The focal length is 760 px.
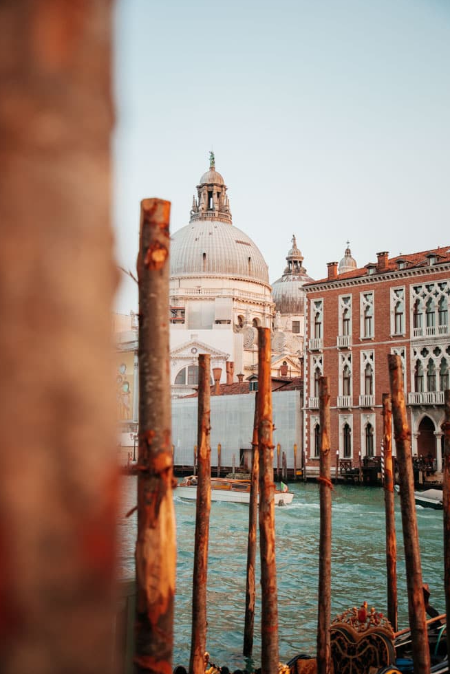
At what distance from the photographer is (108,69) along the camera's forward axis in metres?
0.69

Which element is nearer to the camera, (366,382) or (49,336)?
(49,336)

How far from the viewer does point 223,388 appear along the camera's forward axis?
32.0 meters

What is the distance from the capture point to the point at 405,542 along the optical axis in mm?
5655

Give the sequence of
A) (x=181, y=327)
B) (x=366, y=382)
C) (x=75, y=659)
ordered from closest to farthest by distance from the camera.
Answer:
(x=75, y=659) < (x=366, y=382) < (x=181, y=327)

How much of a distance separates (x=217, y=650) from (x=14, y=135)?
298 inches

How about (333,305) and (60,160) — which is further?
(333,305)

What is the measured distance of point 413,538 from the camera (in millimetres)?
5616

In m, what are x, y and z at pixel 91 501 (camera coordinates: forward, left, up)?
(0.65, 0.11, -0.14)

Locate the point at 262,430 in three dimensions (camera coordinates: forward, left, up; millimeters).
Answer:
(6150, -303, -758)

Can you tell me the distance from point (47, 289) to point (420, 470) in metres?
22.0

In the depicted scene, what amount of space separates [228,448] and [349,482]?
22.7 feet

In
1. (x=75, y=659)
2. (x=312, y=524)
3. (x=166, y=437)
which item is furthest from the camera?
(x=312, y=524)

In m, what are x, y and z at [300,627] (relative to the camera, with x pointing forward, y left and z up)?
(8.34, -0.83, -3.19)

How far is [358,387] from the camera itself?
2422 cm

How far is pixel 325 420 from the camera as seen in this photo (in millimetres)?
6744

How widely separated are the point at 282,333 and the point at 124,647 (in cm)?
4453

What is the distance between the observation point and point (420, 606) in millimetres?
5267

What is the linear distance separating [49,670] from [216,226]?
54.4 meters

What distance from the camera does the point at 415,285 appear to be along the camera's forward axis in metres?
23.0

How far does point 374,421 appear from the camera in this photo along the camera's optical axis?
2354 cm

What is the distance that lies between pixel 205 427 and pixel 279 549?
731 cm

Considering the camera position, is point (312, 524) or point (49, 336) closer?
point (49, 336)
